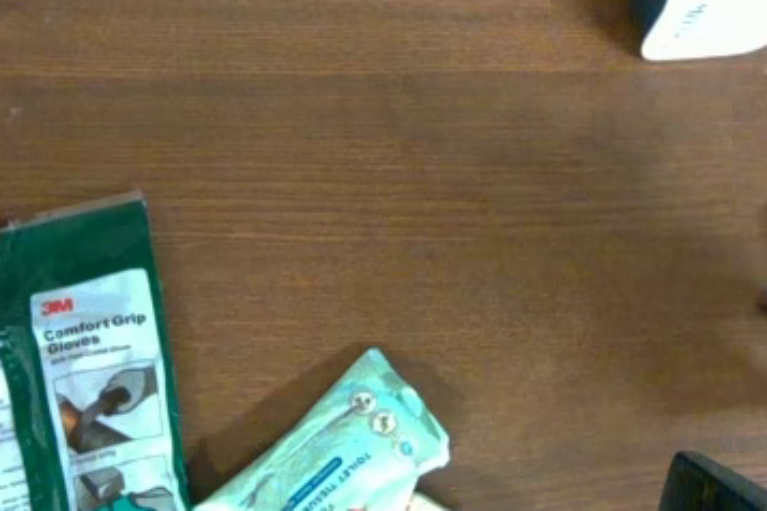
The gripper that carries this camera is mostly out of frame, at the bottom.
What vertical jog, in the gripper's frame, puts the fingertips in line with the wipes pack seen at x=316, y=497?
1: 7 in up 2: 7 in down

2: 7 in down

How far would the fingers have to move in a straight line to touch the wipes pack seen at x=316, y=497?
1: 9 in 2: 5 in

1: 9 in

